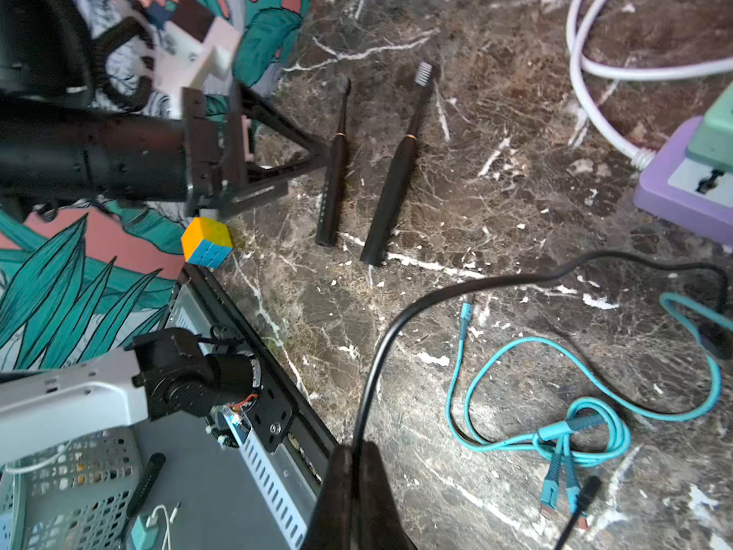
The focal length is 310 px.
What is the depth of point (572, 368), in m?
0.233
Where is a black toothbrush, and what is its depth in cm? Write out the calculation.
Location: (406, 154)
Edge pixels: (370, 265), (431, 65)
Size in pixels = √((431 − 370)² + (265 − 65)²) = 209 px
Real size ≈ 21.1 cm
Depth = focal length × real size ÷ size in pixels = 310 × 21.1 ÷ 209 = 31.3 cm
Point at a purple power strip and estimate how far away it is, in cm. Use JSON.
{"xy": [684, 205], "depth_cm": 18.9}
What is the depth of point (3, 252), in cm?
45.5
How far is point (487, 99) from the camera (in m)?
0.307
